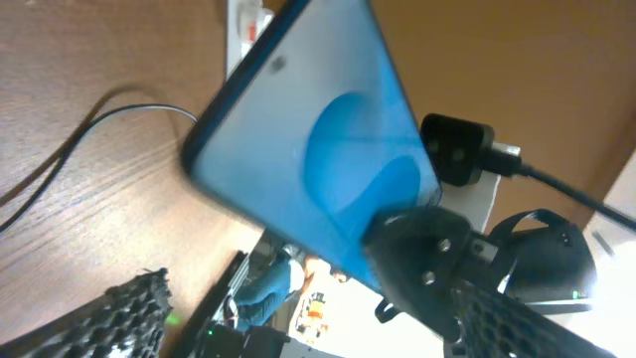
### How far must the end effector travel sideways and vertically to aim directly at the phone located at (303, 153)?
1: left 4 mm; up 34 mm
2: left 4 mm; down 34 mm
1: left 4 mm; up 34 mm

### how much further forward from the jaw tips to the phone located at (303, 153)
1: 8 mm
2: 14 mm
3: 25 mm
3: 25 mm

